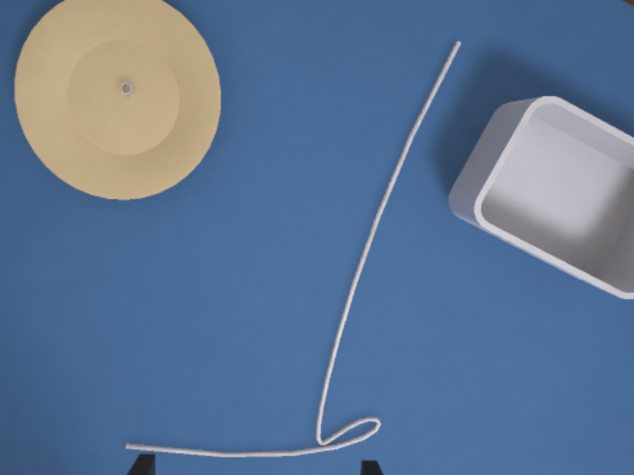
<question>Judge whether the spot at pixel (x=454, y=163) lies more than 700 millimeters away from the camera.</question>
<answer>no</answer>
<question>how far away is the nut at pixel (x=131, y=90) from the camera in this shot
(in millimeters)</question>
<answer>385 millimeters</answer>
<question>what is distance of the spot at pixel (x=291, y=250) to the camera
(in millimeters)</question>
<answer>427 millimeters</answer>
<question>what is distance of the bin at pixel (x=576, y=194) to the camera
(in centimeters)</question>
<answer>43.2 centimeters</answer>
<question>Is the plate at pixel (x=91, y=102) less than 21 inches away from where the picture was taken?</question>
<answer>yes</answer>
